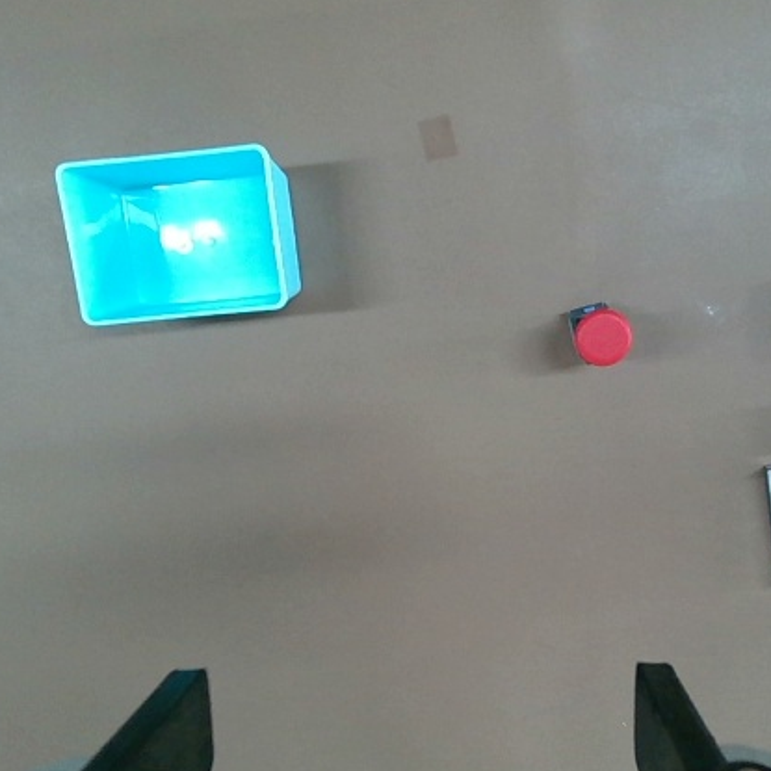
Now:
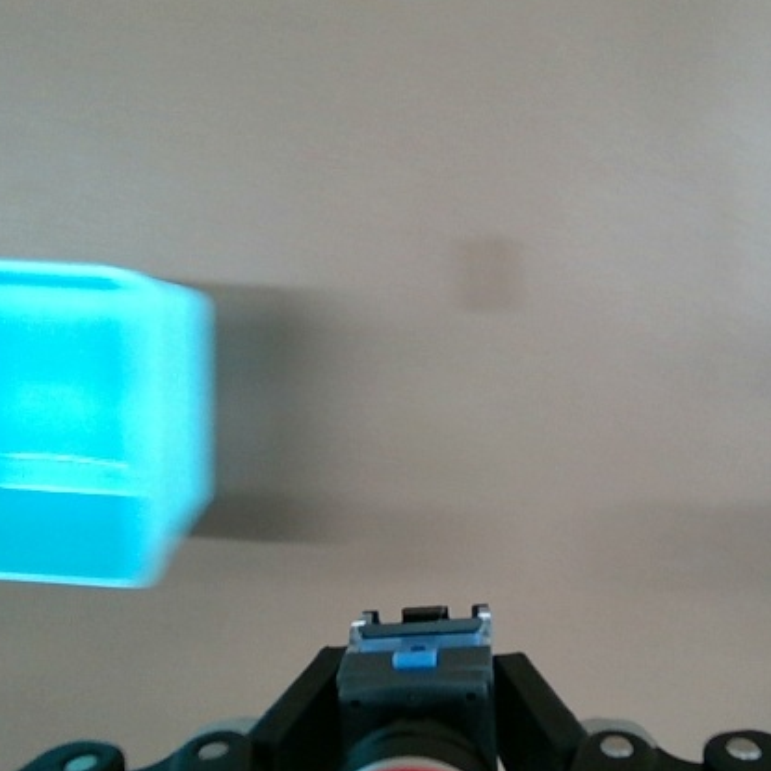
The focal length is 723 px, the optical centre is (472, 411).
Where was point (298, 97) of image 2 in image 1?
[323, 56]
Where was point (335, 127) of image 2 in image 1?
[345, 69]
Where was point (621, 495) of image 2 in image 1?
[533, 252]
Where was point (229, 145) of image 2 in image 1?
[290, 88]
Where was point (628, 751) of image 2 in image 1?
on the gripper
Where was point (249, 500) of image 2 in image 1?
[326, 287]
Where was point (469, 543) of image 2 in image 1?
[452, 294]
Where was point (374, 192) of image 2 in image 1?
[371, 101]
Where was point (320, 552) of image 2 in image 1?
[369, 312]
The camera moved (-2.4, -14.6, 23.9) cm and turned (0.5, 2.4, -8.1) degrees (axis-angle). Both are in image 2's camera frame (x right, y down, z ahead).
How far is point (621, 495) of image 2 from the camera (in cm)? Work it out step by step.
Match in image 1: (533, 252)
Lens distortion: small
With the camera's turn undone = (533, 252) rotated by (-0.5, -2.4, 8.1) degrees = (524, 267)
Shift in y = 267 − 495 = -228 px
Pixels from centre = 267 − 411 = -144 px
Depth = (focal length × move down − pixels from centre × move ahead) / shift = (723 × (-14.6) − (-144) × 23.9) / (-228) = (-10555.8 − (-3441.6)) / (-228) = -7114.2 / (-228) = 31.2 cm
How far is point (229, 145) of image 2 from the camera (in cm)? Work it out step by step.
Match in image 1: (290, 88)
Lens distortion: small
With the camera's turn undone = (290, 88) rotated by (-0.5, -2.4, 8.1) degrees = (306, 68)
Shift in x = 306 − 229 = 77 px
Pixels from centre = 306 − 472 = -166 px
Depth = (focal length × move right − pixels from centre × move ahead) / shift = (723 × (-2.4) − (-166) × 23.9) / 77 = (-1735.2 − (-3967.4)) / 77 = 2232.2 / 77 = 29.0 cm
